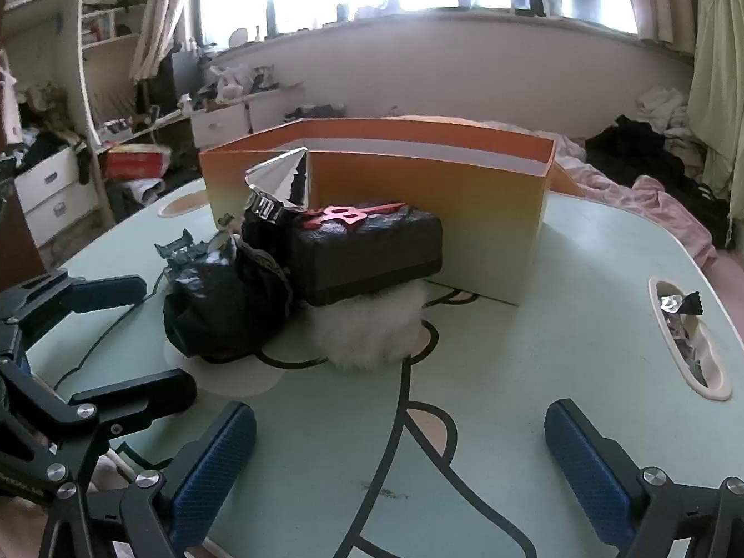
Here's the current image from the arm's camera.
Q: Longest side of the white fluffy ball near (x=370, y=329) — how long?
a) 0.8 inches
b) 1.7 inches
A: b
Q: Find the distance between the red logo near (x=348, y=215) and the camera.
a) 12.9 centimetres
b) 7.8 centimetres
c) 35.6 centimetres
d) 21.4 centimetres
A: a
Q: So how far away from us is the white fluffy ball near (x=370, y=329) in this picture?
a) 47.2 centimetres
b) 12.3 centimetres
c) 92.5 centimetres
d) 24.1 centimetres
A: b
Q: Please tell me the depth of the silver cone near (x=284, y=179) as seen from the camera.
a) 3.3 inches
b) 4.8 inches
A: b
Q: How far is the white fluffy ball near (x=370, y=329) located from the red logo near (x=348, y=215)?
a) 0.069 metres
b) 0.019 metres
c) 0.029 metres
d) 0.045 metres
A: d
